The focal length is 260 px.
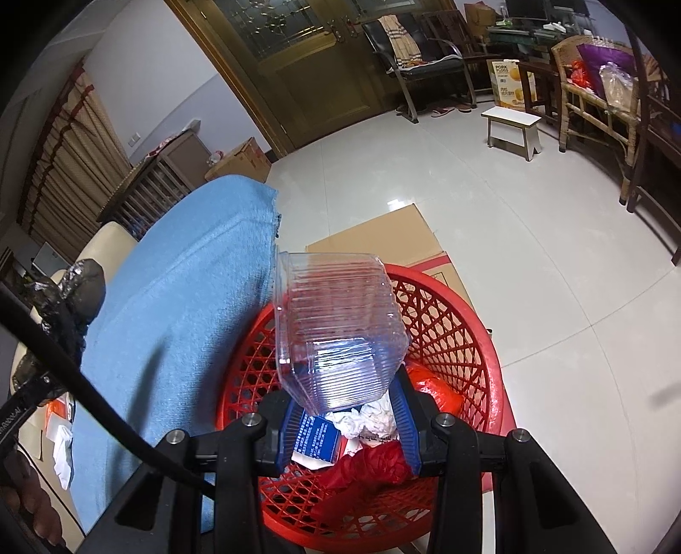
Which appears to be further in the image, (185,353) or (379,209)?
(379,209)

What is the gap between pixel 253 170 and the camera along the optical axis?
1995 mm

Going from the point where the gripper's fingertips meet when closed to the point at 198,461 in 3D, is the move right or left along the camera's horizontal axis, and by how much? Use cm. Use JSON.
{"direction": "left", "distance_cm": 4.5}

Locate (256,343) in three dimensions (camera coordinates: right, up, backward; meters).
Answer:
(-0.091, -0.046, -0.259)

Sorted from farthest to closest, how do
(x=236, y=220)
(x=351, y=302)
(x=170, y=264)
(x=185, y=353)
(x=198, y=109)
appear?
(x=198, y=109) → (x=170, y=264) → (x=236, y=220) → (x=185, y=353) → (x=351, y=302)

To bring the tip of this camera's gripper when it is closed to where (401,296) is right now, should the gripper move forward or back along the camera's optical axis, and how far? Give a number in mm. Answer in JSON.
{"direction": "forward", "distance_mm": 118}

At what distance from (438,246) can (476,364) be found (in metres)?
0.27

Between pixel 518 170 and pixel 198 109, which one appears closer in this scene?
pixel 518 170

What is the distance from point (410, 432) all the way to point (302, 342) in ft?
0.15

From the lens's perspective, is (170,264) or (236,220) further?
(170,264)

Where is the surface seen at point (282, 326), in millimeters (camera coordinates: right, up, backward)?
(-18, -8, -77)

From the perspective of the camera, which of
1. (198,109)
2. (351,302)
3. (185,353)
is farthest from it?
(198,109)

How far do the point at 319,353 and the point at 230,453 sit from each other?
39 mm

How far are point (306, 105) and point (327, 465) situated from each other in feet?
8.88

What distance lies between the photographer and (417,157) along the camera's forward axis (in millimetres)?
1380

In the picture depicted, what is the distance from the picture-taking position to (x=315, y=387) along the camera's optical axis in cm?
8.4

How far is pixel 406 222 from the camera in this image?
0.45m

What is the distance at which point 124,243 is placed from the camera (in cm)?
85.0

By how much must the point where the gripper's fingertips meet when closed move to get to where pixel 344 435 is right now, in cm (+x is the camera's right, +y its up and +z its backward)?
(0.1, -9.2, -9.5)

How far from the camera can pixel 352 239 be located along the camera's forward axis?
470 millimetres

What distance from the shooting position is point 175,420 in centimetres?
17.7

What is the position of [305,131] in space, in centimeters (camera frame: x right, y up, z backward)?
(-37.4, 168.4, -220.5)

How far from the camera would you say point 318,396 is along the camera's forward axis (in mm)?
89

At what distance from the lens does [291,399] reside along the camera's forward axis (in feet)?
0.28

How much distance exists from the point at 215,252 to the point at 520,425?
78.9cm

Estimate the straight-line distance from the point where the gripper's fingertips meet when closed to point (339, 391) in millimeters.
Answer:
37

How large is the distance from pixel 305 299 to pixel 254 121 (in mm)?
2710
